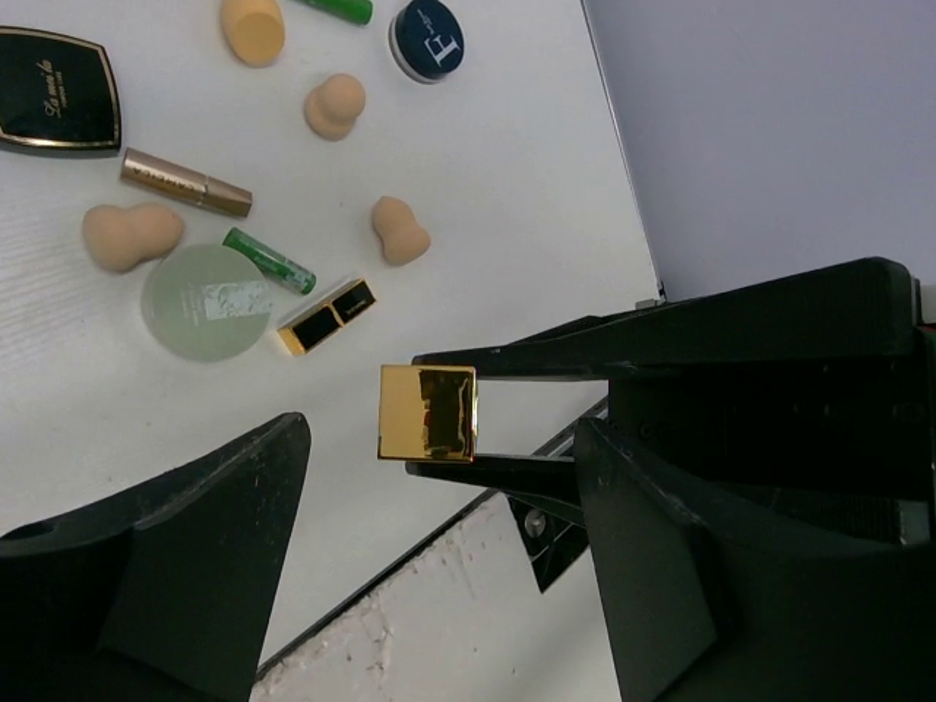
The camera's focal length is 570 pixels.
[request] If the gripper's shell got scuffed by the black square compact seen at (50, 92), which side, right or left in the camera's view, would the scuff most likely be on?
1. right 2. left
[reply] 2
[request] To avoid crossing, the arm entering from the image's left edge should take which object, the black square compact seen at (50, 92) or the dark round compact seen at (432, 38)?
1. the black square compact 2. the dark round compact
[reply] 1
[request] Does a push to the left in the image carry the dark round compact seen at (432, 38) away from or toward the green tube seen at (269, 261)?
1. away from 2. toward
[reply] 2
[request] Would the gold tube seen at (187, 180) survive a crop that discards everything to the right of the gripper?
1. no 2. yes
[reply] 2
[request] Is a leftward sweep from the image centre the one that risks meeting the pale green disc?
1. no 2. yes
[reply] 2
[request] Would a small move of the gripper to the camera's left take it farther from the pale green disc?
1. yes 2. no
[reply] 2
